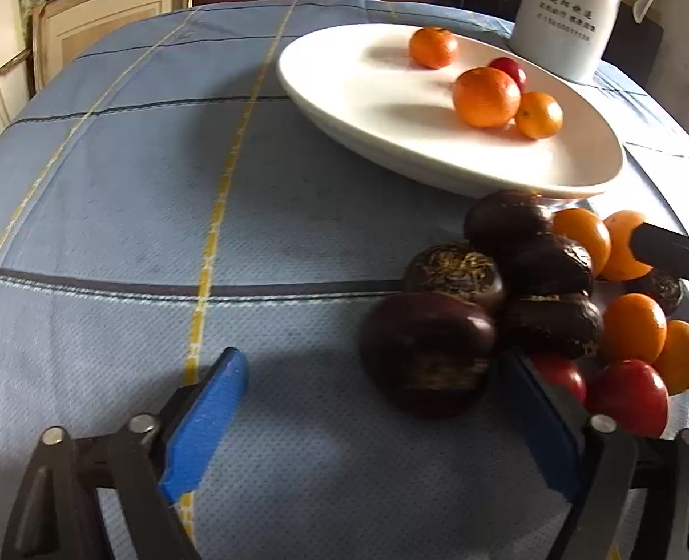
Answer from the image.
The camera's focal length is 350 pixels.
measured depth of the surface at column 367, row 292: 14.6 cm
